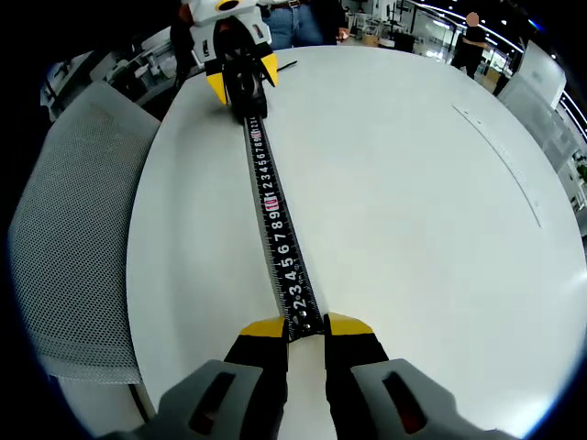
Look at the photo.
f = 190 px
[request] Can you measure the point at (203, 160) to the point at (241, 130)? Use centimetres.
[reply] 6.4cm
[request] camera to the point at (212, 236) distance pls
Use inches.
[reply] 6.3in
